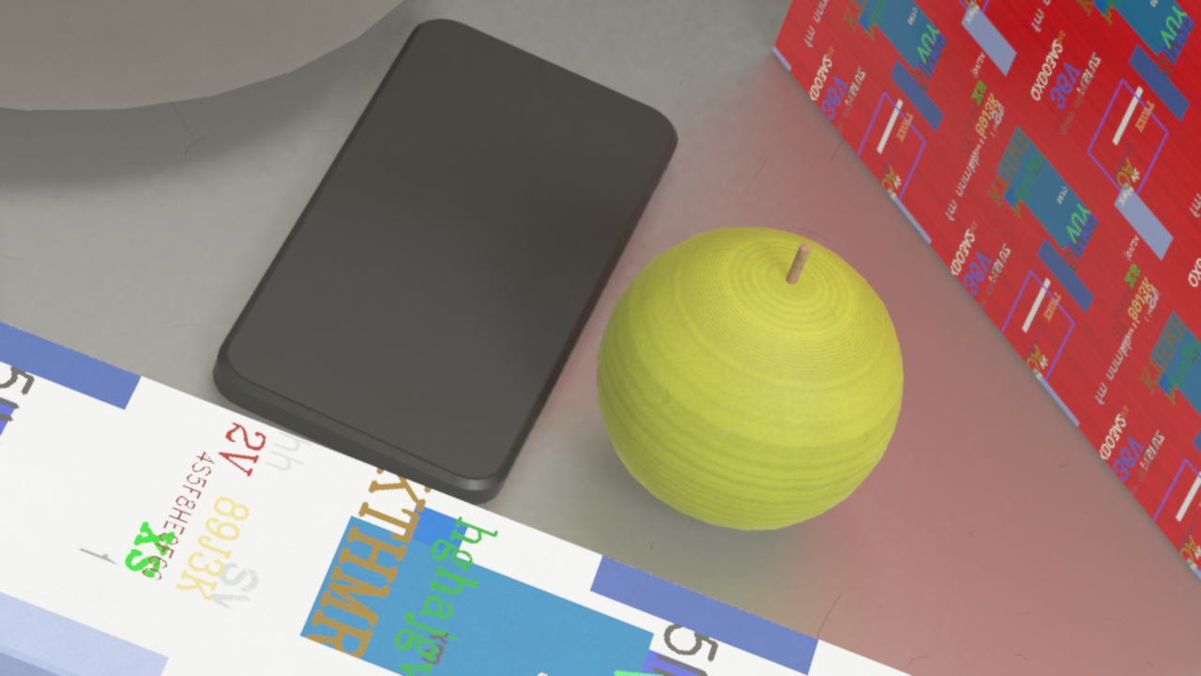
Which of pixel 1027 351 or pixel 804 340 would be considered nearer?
pixel 804 340

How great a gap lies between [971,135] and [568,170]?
9.5 cm

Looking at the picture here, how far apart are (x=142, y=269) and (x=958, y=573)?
19.3 centimetres

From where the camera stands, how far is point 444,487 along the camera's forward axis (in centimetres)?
99.3

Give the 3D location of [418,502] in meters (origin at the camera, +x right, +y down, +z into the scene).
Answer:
(-0.031, 0.028, 0.774)

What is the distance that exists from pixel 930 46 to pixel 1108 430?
0.329 feet

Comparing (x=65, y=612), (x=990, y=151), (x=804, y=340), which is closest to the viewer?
(x=65, y=612)

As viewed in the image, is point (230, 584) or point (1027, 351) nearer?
point (230, 584)

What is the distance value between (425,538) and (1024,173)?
0.327 metres

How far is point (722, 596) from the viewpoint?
3.280ft

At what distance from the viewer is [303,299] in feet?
3.334

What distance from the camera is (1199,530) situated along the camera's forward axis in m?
1.039

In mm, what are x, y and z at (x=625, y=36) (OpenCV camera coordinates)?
(6, -73, 1121)

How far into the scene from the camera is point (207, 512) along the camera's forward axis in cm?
76.0

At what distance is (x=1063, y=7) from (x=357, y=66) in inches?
6.67

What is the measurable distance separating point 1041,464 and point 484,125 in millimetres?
151

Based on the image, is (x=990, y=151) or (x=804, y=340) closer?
(x=804, y=340)

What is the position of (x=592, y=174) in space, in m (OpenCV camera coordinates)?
(-0.002, -0.038, 1.071)

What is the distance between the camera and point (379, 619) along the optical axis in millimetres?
753

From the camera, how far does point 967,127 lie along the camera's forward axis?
107.5 centimetres

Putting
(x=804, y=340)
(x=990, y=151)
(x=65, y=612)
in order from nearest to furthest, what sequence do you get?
1. (x=65, y=612)
2. (x=804, y=340)
3. (x=990, y=151)

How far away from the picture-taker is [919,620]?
1011 millimetres

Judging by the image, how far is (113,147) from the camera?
104.5cm
